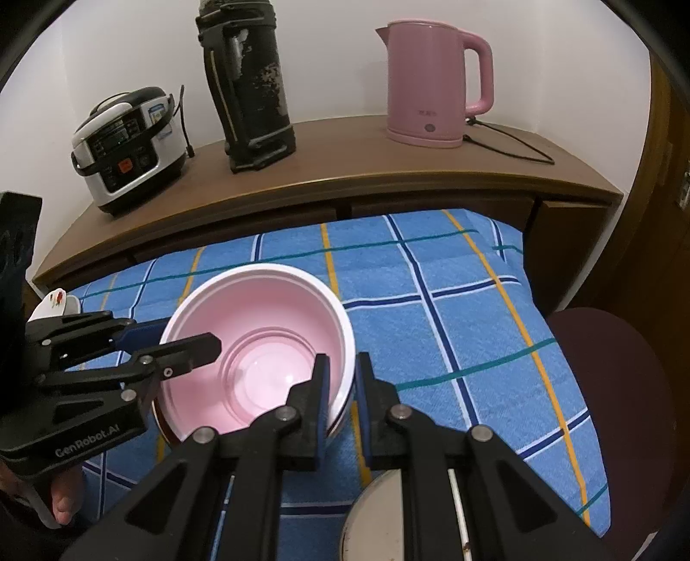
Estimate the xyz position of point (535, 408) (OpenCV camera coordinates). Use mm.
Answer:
(152, 86, 145)

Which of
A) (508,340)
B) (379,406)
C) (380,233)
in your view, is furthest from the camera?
(380,233)

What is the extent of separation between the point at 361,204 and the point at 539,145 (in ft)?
1.852

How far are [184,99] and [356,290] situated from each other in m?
0.655

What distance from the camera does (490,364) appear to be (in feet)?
0.579

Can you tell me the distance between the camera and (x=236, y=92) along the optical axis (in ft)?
0.836

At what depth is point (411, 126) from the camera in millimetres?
350

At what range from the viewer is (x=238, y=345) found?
0.171 m

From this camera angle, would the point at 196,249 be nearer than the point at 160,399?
No

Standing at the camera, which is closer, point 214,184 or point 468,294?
point 468,294

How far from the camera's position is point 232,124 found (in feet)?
0.938

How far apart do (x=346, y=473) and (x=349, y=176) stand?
11.84 inches

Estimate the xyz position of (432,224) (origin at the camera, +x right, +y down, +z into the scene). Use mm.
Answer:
(115, -84, 292)

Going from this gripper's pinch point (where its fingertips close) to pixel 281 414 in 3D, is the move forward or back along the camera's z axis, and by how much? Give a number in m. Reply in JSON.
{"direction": "back", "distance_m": 0.053}

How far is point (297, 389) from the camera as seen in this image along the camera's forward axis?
9.3cm

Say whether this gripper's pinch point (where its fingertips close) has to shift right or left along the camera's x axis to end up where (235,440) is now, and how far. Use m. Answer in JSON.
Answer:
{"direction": "left", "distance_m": 0.032}

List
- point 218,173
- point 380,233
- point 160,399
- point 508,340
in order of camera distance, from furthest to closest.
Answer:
point 218,173
point 380,233
point 508,340
point 160,399

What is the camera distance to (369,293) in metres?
0.232

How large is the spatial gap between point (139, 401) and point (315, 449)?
0.071m

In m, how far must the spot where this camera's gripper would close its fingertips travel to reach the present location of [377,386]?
0.039

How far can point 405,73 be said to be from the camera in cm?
29.3

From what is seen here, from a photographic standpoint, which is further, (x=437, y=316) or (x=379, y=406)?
(x=437, y=316)

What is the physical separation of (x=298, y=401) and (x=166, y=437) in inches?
3.38

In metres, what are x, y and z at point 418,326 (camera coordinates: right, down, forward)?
(0.067, 0.025, 0.207)

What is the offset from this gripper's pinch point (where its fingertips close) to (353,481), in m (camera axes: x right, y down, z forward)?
(0.010, 0.080, 0.007)

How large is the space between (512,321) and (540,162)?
395mm

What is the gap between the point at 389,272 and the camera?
0.245 m
